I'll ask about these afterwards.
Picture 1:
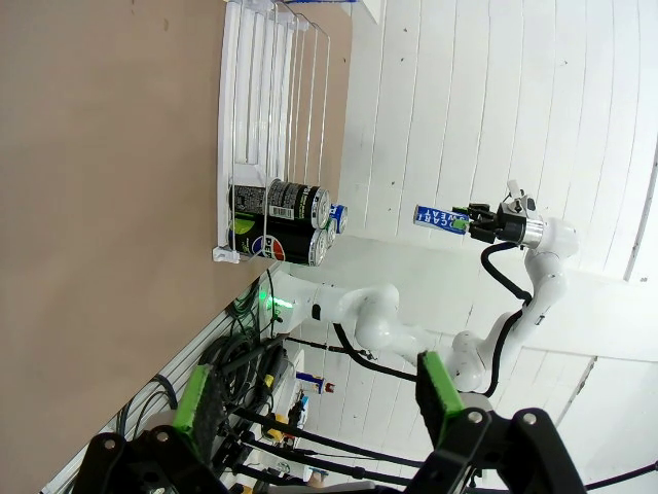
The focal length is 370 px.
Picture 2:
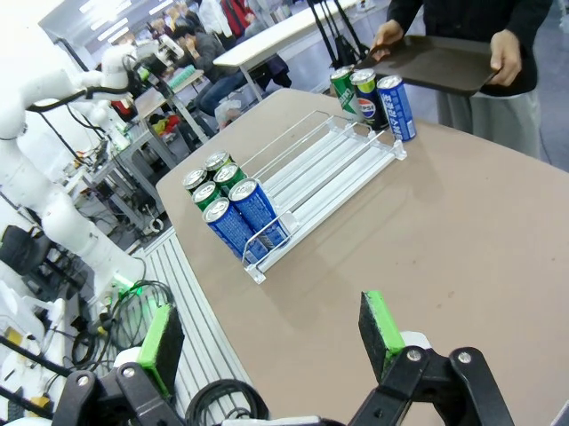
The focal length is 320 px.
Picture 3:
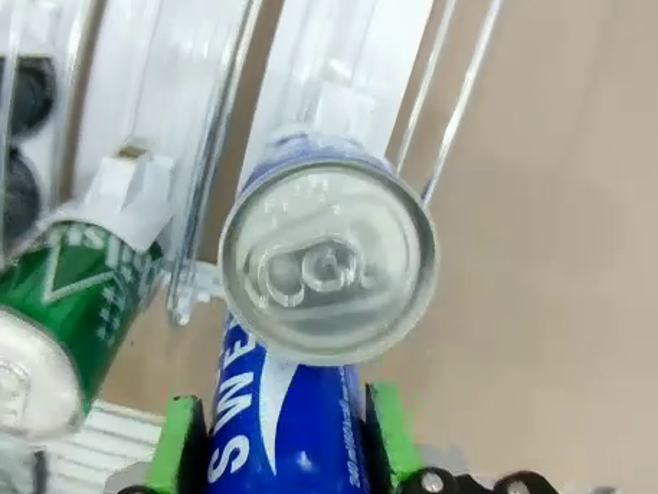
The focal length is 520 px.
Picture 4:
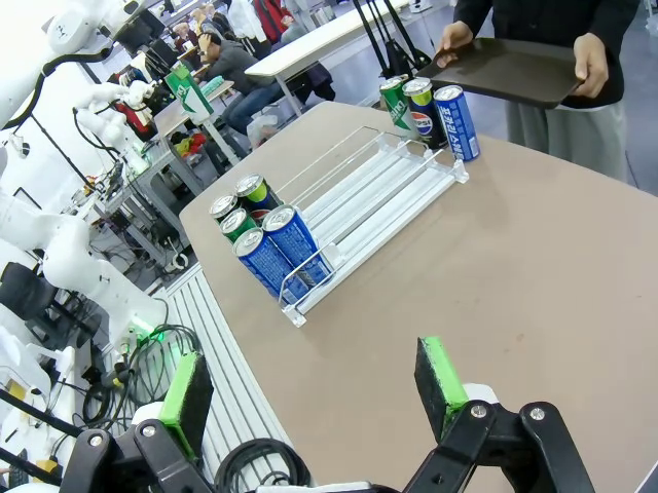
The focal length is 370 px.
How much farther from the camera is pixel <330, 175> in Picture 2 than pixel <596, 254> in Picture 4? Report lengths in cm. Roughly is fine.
26 centimetres.
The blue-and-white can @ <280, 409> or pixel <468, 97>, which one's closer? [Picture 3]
The blue-and-white can @ <280, 409>.
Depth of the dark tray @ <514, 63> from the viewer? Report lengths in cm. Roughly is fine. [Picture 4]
Roughly 66 centimetres.
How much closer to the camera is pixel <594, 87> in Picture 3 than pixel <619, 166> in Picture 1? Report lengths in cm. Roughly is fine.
143 centimetres.
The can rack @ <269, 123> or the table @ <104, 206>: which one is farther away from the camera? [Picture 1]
The can rack.
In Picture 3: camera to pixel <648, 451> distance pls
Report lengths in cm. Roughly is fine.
Roughly 35 centimetres.
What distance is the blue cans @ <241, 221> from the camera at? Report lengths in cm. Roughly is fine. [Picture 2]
Roughly 51 centimetres.
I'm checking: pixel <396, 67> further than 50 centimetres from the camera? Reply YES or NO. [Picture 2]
YES.
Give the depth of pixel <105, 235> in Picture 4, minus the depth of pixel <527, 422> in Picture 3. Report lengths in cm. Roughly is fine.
261 centimetres.
